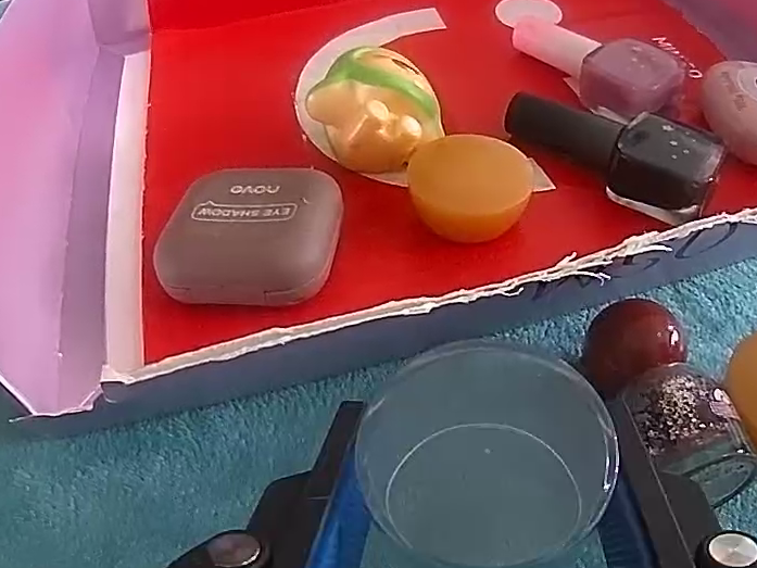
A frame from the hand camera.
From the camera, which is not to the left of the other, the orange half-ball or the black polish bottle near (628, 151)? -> the black polish bottle
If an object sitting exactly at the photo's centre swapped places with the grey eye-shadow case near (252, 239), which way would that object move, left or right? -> left
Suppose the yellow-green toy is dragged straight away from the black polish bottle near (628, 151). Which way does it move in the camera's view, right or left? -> left
